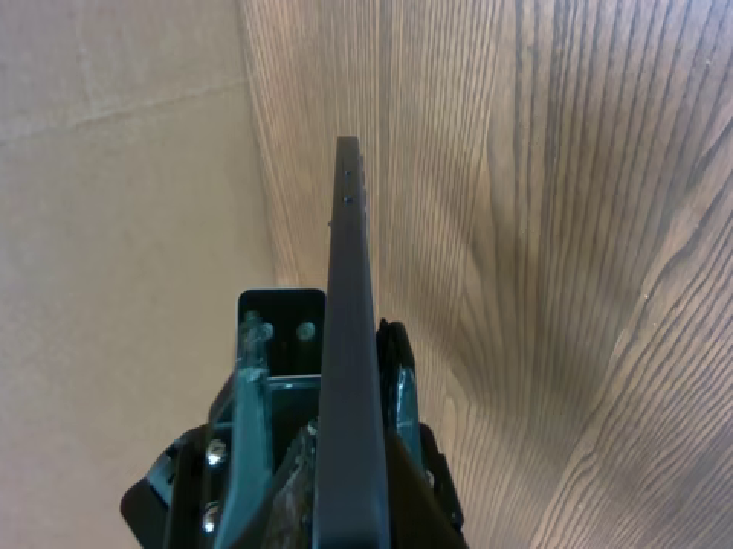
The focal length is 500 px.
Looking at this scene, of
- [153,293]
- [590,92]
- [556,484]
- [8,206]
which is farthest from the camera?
[153,293]

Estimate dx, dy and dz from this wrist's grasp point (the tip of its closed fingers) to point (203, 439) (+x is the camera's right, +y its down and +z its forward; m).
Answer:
(-0.059, 0.027, 0.087)

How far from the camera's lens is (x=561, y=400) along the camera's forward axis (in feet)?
1.280

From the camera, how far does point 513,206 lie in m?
0.337

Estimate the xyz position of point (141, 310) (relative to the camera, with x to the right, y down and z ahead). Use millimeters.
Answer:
(-222, 35, 487)

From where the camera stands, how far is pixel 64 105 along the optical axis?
14.31 inches

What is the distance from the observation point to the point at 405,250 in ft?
1.414

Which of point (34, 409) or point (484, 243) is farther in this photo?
point (34, 409)

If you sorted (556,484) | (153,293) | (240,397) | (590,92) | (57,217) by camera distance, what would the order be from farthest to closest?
(153,293)
(556,484)
(57,217)
(590,92)
(240,397)

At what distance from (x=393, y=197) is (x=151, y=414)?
1.221 ft

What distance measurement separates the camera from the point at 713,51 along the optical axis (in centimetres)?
22.6

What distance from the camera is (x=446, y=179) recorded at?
14.32 inches

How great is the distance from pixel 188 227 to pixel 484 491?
411mm

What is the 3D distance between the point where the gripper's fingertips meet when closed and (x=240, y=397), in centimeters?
7.3

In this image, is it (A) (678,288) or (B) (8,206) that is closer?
(A) (678,288)

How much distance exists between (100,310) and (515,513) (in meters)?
0.453

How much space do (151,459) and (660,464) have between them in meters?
0.525

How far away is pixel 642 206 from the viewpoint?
280 millimetres

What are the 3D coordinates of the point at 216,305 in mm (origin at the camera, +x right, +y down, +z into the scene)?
(-170, 35, 560)

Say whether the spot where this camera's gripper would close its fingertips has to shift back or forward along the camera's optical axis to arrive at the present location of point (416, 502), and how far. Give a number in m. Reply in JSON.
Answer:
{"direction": "back", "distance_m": 0.030}

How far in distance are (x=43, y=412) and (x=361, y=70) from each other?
1.362 feet

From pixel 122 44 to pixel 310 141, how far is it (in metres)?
0.163

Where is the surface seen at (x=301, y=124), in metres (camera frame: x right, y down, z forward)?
(-0.058, -0.135, 0.443)

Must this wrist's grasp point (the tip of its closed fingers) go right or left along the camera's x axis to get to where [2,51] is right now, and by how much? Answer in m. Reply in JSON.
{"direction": "left", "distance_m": 0.240}

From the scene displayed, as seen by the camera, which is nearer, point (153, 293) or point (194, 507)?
point (194, 507)

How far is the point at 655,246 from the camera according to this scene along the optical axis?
285 millimetres

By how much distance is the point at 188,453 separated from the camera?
18.5 centimetres
